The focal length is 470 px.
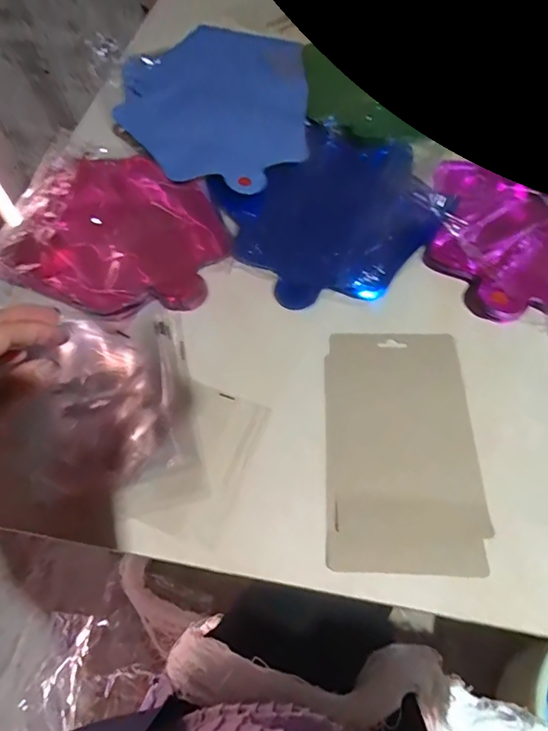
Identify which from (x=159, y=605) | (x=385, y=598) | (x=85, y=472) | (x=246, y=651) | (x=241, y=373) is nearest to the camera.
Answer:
(x=385, y=598)

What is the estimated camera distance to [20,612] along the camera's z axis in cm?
106.8

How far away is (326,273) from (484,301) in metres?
0.15

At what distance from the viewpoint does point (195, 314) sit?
453 millimetres

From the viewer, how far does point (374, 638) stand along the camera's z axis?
0.52 metres

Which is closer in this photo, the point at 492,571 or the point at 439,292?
the point at 492,571

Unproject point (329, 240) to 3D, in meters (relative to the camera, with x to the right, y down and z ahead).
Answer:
(0.056, -0.125, 0.464)

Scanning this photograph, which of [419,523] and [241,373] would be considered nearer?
[419,523]

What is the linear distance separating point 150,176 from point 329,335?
0.29 m

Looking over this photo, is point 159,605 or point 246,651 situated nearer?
point 246,651

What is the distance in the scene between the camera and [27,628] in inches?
41.21

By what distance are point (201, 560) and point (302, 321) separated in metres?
0.23

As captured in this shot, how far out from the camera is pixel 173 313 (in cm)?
45.0

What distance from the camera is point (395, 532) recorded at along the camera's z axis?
350mm

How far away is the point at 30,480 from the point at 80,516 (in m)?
0.06

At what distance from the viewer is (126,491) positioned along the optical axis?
14.47 inches

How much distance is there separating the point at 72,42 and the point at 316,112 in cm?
63.2

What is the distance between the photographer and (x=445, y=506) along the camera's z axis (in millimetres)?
357

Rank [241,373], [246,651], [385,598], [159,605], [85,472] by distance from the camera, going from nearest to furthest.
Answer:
[385,598] < [85,472] < [241,373] < [246,651] < [159,605]

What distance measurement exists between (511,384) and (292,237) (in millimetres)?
249

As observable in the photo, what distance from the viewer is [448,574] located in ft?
1.09

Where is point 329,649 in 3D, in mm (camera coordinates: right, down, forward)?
(57, 292, 478)

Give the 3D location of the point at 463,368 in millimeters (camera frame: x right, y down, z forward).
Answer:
(168, 3, 414)
